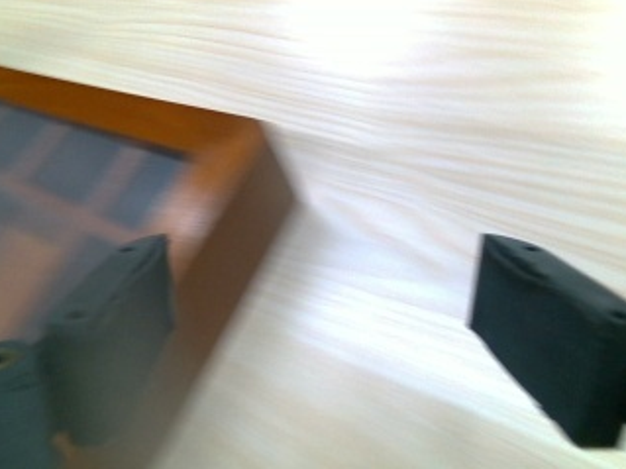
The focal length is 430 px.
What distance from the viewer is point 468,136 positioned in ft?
0.724

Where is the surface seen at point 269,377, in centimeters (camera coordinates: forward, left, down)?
(18.7, 1.9, 6.3)

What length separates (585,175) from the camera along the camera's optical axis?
19.7cm

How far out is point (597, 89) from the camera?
0.709ft

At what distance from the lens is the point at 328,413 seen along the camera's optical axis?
6.90 inches

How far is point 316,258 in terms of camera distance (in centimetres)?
20.9

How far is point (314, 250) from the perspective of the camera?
21.1cm

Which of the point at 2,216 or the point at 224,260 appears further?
the point at 2,216

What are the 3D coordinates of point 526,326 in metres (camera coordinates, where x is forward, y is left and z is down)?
(0.083, -0.040, 0.017)

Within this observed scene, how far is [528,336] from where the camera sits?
0.270ft

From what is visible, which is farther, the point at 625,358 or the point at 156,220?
the point at 156,220

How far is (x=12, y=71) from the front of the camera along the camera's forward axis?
0.252 m

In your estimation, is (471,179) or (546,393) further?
(471,179)

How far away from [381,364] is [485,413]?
0.042m

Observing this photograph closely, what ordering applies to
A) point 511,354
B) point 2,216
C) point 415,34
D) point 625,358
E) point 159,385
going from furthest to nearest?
1. point 415,34
2. point 2,216
3. point 159,385
4. point 511,354
5. point 625,358

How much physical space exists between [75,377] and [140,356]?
0.051ft

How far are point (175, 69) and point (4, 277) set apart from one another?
19.1 cm

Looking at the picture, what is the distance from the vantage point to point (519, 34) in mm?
244

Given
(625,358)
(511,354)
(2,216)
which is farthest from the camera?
(2,216)

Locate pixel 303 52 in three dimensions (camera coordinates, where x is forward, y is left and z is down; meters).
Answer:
(0.280, 0.007, -0.120)

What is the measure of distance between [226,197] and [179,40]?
0.704 feet

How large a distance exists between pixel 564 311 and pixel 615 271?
0.129 metres

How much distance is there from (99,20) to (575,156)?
387 millimetres
